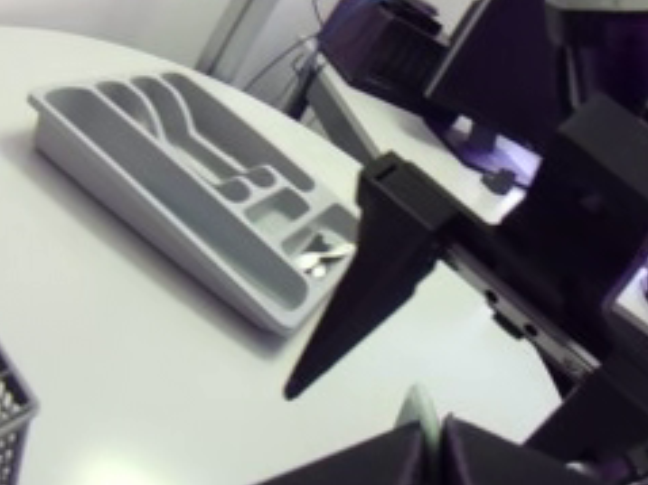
> How far off is the spot at pixel 595,288 from whoever took this picture?
204 millimeters
> How far away from the viewer does the spot at pixel 136,299 sit?
508 millimeters
> Where along the depth axis is the spot at pixel 101,212, counting from the camera?
574 millimeters
> Not the pixel distance, the real one: how far is the spot at pixel 136,299 from the spot at pixel 329,247?
289 millimeters
> What's the distance to the spot at pixel 329,247 from the camera position?
740 millimeters
> does the spot at pixel 421,125 sit closer to the lens than the spot at pixel 394,337 does
(yes/no)
no
